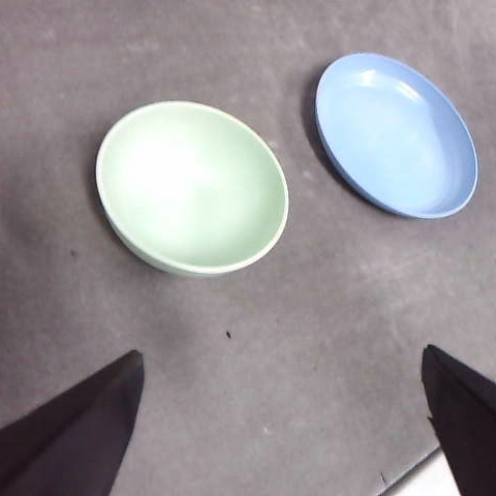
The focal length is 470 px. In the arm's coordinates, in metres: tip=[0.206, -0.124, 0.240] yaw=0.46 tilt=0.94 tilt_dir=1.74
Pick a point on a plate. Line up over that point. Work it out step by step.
Plate: at (397, 135)
Where the gripper would land: (163, 459)
Gap right in the image ≈ 0.213 m
Gap up in the image ≈ 0.334 m
Image right, in the arm's axes = (cos(yaw), sin(yaw)) = (cos(0.46), sin(0.46)) = (0.896, 0.444)
Image up, in the arm's axes = (-sin(yaw), cos(yaw)) = (-0.444, 0.896)
Move = gap right · image right + gap up · image up = 0.213 · (0.896, 0.444) + 0.334 · (-0.444, 0.896) = (0.043, 0.394) m
Target = tip + move = (0.206, -0.124) + (0.043, 0.394) = (0.249, 0.270) m
Length of the move = √(0.043² + 0.394²) = 0.396 m
Already lined up (within 0.02 m)? 0.396 ≥ 0.02, so no
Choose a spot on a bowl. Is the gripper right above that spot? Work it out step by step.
Bowl: at (191, 188)
Where the gripper would land: (163, 459)
Gap right in the image ≈ -0.005 m (measured in the arm's xy plane; from this camera angle, the point appears right of the landing spot)
Gap up in the image ≈ 0.199 m
Image right, in the arm's axes = (cos(yaw), sin(yaw)) = (cos(0.46), sin(0.46)) = (0.896, 0.444)
Image up, in the arm's axes = (-sin(yaw), cos(yaw)) = (-0.444, 0.896)
Move = gap right · image right + gap up · image up = -0.005 · (0.896, 0.444) + 0.199 · (-0.444, 0.896) = (-0.093, 0.176) m
Target = tip + move = (0.206, -0.124) + (-0.093, 0.176) = (0.113, 0.052) m
Length of the move = √((-0.093)² + 0.176²) = 0.199 m
Lined up (within 0.02 m)? 0.199 ≥ 0.02, so no
